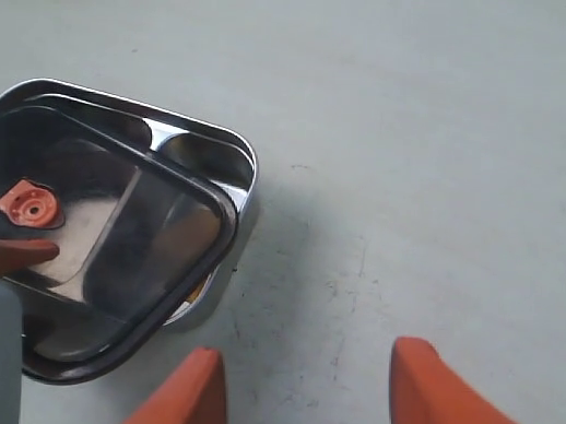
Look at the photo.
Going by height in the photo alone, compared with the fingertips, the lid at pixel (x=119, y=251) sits higher.
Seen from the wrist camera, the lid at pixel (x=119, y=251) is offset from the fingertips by 114 mm left.
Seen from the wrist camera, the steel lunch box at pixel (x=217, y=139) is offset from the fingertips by 60 mm left.
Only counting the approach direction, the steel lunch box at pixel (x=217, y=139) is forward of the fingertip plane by 285 mm.
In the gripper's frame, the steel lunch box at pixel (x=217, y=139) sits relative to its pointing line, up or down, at 6 mm up.
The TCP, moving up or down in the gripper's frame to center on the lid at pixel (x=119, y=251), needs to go 51 mm down.
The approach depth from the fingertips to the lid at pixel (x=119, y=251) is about 212 mm.
